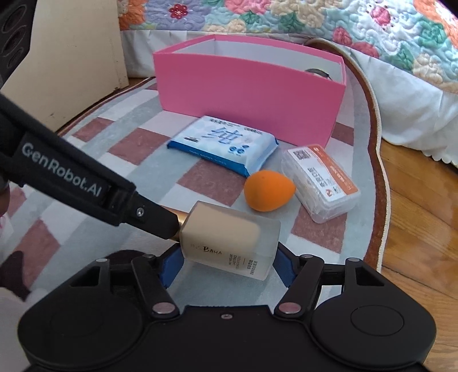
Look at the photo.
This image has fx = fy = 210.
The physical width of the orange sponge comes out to 1.8in.
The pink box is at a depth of 9.6in.
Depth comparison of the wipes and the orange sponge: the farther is the wipes.
